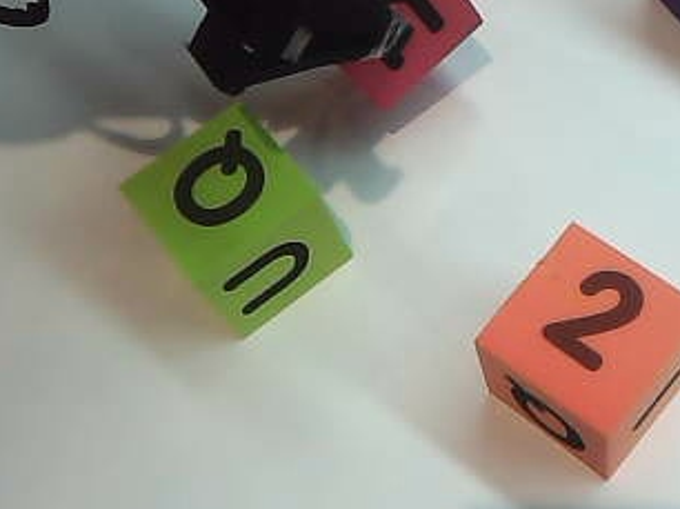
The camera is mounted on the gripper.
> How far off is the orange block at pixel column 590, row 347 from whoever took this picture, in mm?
299 mm.
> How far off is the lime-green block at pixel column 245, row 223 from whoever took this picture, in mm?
332 mm.
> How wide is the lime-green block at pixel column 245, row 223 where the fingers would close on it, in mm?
49 mm.
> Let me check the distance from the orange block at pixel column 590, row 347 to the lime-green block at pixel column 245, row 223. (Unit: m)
0.120 m.
